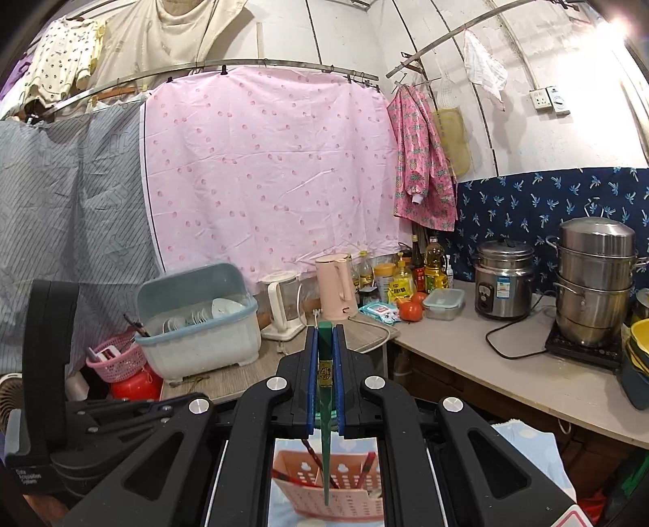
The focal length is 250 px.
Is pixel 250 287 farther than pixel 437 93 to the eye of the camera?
No

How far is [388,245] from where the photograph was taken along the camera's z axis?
4.118ft

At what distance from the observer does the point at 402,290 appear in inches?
40.31

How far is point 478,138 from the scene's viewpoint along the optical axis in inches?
36.94

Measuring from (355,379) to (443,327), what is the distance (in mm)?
853

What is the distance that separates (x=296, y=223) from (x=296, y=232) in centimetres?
3.8

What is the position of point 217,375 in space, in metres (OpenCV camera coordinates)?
(-0.333, 0.317, 0.677)

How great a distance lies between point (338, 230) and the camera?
1.11 m

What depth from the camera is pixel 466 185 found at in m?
1.00

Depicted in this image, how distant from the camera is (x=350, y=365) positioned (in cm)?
9.2

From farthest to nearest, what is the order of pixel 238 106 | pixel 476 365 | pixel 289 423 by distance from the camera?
pixel 238 106 > pixel 476 365 > pixel 289 423

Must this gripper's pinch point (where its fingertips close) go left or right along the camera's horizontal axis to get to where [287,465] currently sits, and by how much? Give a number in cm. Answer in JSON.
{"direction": "left", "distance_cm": 6.2}

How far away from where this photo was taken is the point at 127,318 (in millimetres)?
552

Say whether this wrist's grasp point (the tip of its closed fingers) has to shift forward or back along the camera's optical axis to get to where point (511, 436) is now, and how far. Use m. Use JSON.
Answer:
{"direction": "forward", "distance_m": 0.182}

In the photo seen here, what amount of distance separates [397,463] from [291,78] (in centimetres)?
126.0

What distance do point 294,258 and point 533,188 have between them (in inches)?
40.77

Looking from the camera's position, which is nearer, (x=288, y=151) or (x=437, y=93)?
(x=288, y=151)

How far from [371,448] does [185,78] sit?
135.4cm

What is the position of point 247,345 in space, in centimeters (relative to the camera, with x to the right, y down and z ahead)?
(-23.7, 21.7, 71.0)

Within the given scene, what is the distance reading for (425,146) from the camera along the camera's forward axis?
3.287ft

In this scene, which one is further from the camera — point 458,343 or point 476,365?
point 458,343

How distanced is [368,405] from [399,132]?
1300 mm

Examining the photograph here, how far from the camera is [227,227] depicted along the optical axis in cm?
86.3

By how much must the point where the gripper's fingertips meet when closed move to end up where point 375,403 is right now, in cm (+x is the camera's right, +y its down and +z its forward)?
(1.5, 0.5, -5.7)

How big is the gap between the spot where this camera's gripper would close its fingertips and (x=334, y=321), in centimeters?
86.7

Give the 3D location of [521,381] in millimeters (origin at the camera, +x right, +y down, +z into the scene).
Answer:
(484, 269, 438)

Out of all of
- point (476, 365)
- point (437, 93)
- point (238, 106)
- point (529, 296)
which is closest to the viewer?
point (476, 365)
